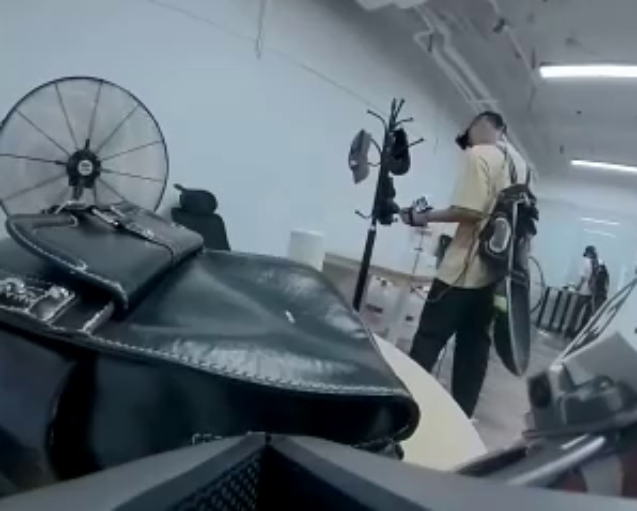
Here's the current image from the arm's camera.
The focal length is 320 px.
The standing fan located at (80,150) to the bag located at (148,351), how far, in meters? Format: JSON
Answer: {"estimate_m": 1.478}
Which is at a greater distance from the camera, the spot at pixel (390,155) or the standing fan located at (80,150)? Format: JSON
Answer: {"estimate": "spot at pixel (390,155)"}
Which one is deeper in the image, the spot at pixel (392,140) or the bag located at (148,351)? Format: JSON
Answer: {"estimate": "spot at pixel (392,140)"}
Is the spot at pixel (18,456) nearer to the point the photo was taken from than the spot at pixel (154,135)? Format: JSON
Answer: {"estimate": true}
